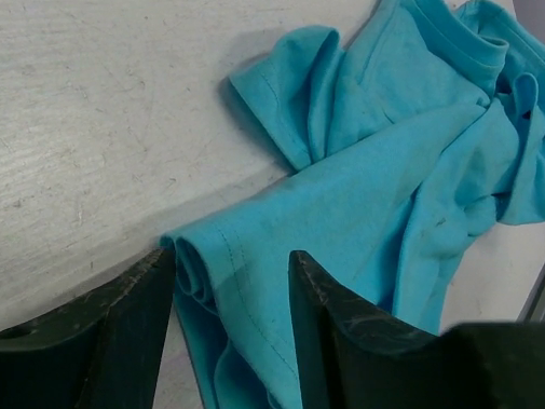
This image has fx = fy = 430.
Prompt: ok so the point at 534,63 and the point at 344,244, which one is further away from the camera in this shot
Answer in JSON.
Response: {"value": "point at 534,63"}

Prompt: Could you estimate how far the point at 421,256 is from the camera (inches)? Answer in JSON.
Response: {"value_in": 9.8}

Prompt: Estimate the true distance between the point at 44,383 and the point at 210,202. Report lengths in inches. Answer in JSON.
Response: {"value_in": 4.9}

